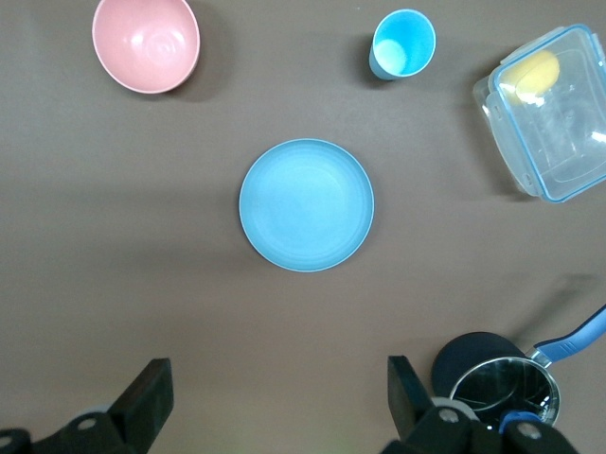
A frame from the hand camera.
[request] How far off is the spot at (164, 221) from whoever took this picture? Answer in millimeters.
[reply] 563 millimeters
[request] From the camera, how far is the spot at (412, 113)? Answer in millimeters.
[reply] 538 millimeters
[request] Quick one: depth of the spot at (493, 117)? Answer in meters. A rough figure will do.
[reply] 0.50 meters
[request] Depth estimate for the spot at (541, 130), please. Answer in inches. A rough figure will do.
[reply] 20 inches
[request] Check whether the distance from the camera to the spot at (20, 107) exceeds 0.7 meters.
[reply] No
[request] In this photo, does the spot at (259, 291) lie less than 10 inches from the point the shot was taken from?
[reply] No
